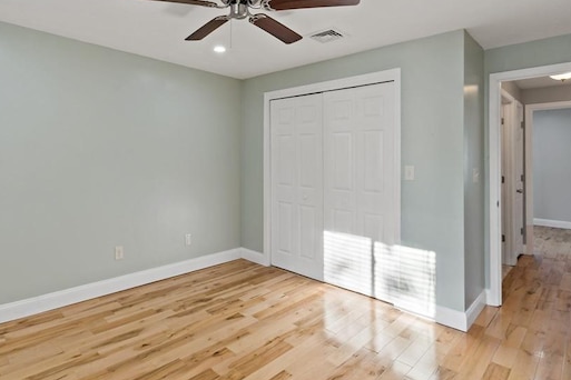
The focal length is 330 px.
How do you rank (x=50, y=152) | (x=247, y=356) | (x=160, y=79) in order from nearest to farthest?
(x=247, y=356) < (x=50, y=152) < (x=160, y=79)

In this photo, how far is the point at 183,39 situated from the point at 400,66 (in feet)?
6.82

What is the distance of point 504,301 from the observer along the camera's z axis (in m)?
3.62

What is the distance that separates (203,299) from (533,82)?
5256 mm

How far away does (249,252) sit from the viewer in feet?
15.4

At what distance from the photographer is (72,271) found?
122 inches

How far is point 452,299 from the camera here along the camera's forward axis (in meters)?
3.04

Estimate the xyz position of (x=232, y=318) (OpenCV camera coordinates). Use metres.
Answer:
(-0.49, 1.14, 2.99)

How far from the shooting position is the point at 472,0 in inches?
94.4

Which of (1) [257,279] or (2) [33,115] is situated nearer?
(2) [33,115]

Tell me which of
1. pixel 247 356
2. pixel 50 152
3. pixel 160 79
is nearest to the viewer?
pixel 247 356

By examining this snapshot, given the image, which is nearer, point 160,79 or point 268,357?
point 268,357

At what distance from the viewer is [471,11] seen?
257cm

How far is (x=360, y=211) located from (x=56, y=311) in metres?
3.09

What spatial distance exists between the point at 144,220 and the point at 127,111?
1.22 metres

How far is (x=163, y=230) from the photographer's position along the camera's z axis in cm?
383

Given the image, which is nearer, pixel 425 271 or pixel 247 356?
pixel 247 356

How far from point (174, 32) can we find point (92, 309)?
2.67 metres

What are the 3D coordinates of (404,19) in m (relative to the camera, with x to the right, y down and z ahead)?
(0.94, -1.37, 2.68)

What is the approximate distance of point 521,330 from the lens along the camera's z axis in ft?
9.90

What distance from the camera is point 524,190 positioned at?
17.3 feet

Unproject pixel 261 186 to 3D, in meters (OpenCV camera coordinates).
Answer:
(-0.35, -0.06, 4.51)

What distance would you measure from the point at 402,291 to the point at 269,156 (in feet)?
7.31
